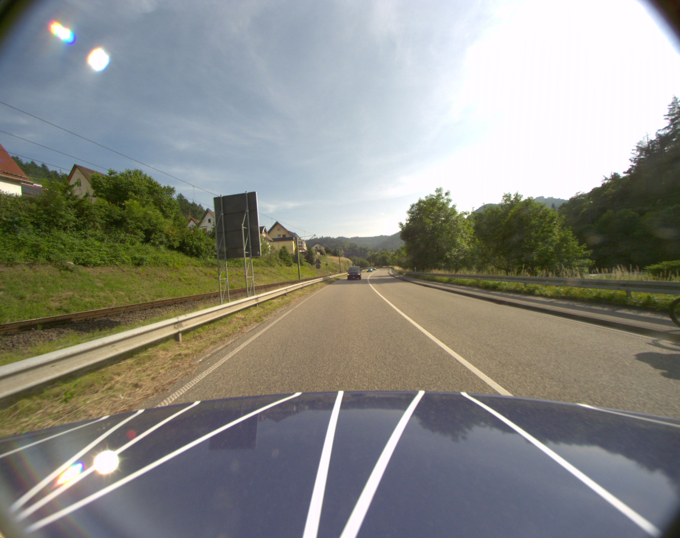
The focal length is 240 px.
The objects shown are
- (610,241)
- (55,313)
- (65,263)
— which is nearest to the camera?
(55,313)

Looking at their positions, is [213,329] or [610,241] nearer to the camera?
[213,329]

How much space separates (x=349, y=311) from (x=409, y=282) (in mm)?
18267

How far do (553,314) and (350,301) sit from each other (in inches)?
310

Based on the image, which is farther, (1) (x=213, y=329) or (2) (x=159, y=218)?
(2) (x=159, y=218)

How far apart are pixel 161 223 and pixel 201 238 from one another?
182 inches

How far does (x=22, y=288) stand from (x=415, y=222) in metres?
33.5

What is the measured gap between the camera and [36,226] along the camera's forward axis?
1518 centimetres

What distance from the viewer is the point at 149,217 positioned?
73.5 ft

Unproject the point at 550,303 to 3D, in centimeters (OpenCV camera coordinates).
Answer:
(789, 120, 900)

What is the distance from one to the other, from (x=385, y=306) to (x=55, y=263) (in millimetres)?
20238

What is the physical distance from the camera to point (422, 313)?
8910 millimetres

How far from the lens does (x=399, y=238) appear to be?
35.4 meters

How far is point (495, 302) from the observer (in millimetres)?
10370

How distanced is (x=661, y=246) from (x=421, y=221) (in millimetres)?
66024

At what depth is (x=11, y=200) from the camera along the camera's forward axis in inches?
582

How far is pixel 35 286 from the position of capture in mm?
12754

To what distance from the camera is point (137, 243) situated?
2157 centimetres

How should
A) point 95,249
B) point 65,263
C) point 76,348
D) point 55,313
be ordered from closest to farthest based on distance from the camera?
point 76,348 < point 55,313 < point 65,263 < point 95,249

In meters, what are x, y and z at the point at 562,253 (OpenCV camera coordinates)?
(25.21, -2.08, 27.26)

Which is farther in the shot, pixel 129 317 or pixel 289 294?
pixel 289 294

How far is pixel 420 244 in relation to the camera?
106ft

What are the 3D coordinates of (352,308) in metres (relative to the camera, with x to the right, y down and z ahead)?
(0.48, 1.59, 10.24)
